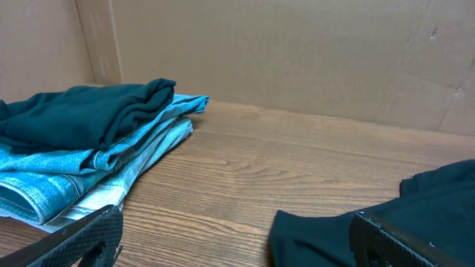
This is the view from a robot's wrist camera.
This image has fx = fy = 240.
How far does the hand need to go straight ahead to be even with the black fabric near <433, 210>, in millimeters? ~167mm
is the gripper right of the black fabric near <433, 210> No
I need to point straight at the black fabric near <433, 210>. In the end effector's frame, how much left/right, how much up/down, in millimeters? 255mm to the right / 155mm down
